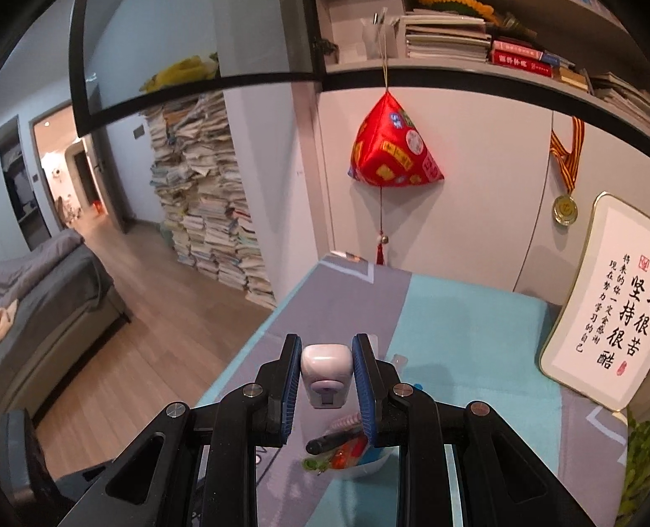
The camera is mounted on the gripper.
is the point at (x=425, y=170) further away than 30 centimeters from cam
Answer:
yep
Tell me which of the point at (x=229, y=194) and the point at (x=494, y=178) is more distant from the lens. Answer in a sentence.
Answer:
Comparing the point at (x=494, y=178) and the point at (x=229, y=194), the more distant object is the point at (x=229, y=194).
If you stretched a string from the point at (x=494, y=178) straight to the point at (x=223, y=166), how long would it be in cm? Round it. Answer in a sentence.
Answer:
Going straight from the point at (x=494, y=178) to the point at (x=223, y=166) covers 83 centimeters.
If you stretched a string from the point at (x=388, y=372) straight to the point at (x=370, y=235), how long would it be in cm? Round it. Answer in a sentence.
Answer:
The estimated distance from the point at (x=370, y=235) to the point at (x=388, y=372) is 60 centimeters.
